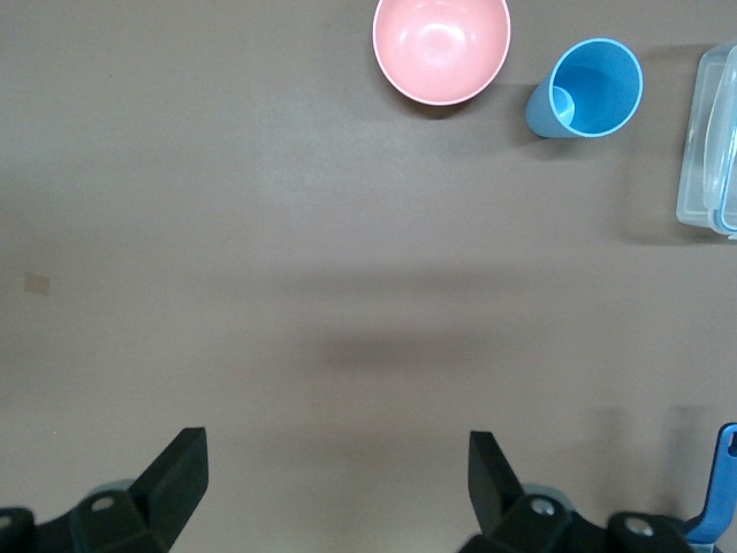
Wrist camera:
Query: Locate the table and estimate the distance from the camera (mm).
Result: (339, 472), 575 mm
Query: Check whether the distance from the camera to the spot at (5, 304) is below 1000 mm. Write 1 for yes and 0 for no.
Result: 1
Query: How far is the spot at (678, 30) from the spot at (577, 258)? Measure in mm.
Result: 266 mm
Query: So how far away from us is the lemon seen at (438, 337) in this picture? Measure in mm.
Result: I can't tell, because I don't see any lemon.
